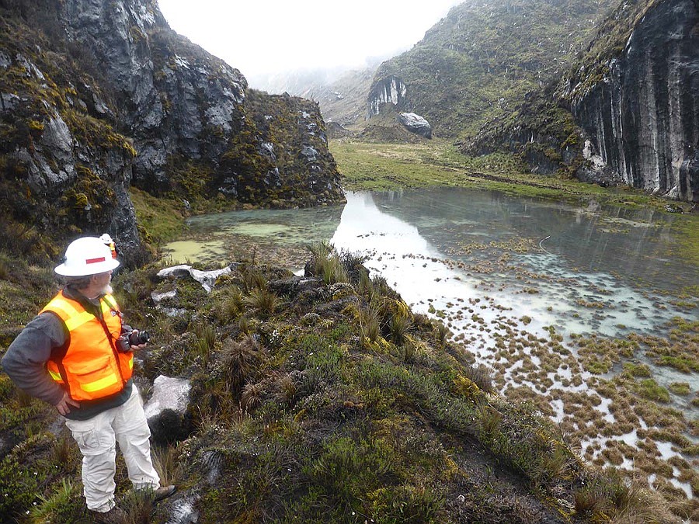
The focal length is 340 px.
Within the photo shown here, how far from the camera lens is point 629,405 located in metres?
8.25

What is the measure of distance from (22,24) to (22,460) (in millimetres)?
21574

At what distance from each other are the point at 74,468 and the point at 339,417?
2.78 m

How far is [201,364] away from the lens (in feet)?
18.3

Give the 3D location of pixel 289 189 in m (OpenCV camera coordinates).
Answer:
(-6.46, -7.84, 36.28)

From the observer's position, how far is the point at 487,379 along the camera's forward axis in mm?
7477

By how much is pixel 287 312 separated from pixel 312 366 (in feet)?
8.36

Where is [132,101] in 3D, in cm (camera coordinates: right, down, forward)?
(-1777, -1316, 2767)

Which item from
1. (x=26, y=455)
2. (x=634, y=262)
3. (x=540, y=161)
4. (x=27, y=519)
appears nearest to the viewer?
(x=27, y=519)

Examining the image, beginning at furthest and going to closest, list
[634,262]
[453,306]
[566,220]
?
[566,220]
[634,262]
[453,306]

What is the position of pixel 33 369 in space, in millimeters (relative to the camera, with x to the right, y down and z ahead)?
(-2290, 777, 2451)

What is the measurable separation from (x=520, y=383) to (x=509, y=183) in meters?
52.0

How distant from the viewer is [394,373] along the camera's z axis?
4.73 meters

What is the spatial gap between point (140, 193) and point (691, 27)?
57286 mm

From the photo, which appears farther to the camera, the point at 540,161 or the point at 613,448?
the point at 540,161

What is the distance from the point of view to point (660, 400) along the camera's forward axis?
332 inches

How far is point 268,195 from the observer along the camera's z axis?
35.3 m

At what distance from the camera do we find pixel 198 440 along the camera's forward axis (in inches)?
148

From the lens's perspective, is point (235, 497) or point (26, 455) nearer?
point (235, 497)

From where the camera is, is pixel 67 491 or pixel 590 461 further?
pixel 590 461

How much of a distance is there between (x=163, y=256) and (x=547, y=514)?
1871cm

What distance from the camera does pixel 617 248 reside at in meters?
22.1

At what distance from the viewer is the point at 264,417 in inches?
159
